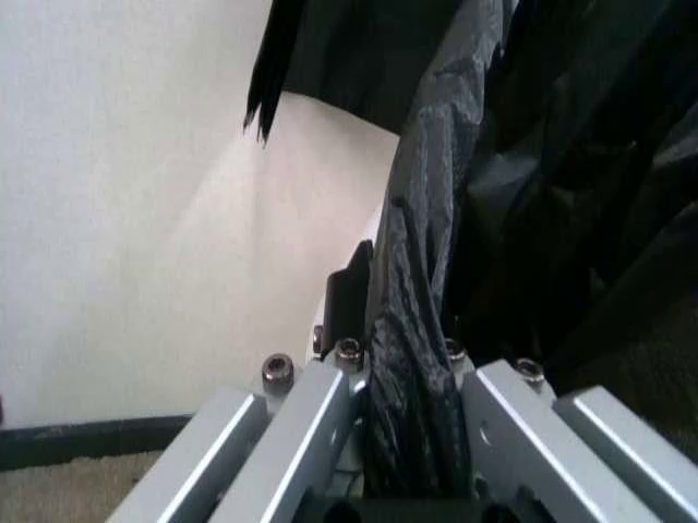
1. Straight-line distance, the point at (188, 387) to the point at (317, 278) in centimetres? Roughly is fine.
Looks like 21 centimeters.
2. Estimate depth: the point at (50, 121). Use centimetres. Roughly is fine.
About 29 centimeters from the camera.
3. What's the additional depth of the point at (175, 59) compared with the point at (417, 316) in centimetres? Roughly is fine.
20 centimeters behind.
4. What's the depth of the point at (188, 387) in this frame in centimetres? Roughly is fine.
It's roughly 47 centimeters from the lens.
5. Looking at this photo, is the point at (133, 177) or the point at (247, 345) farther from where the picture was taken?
The more distant is the point at (247, 345).
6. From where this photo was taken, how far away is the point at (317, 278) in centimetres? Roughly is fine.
I'd estimate 44 centimeters.
